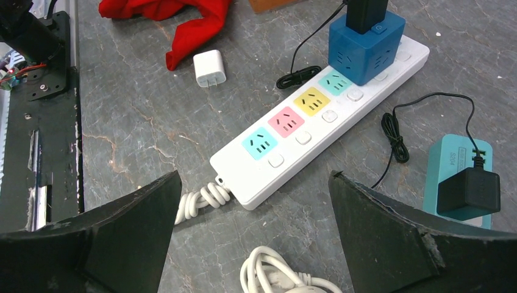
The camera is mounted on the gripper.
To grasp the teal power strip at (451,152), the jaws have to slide right.
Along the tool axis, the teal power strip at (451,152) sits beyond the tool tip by 3.6 inches.
